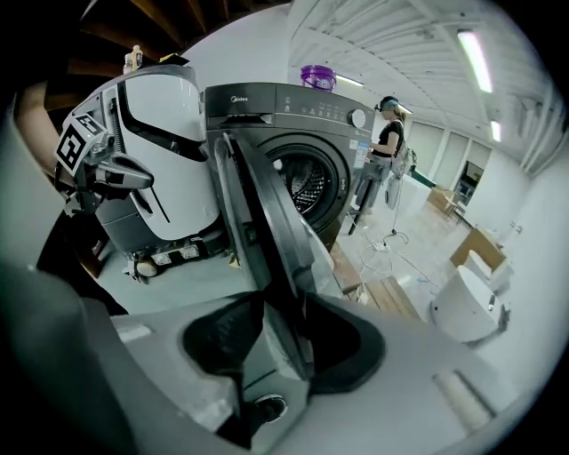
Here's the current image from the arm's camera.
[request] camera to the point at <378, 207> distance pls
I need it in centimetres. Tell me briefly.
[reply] Close to 209.9 cm.
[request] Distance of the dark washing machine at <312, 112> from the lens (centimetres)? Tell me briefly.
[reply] Depth: 32.7 cm.
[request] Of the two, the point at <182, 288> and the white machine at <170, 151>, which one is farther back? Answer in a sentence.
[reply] The point at <182, 288> is deeper.
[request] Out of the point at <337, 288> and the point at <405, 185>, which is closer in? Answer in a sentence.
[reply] The closer one is the point at <337, 288>.
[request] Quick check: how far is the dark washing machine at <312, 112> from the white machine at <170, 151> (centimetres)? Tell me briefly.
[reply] Straight line: 54.9 cm.
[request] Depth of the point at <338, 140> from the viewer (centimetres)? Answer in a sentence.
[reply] I'd estimate 39.8 cm.
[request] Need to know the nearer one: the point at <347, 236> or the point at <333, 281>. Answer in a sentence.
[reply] The point at <333, 281> sits closer.
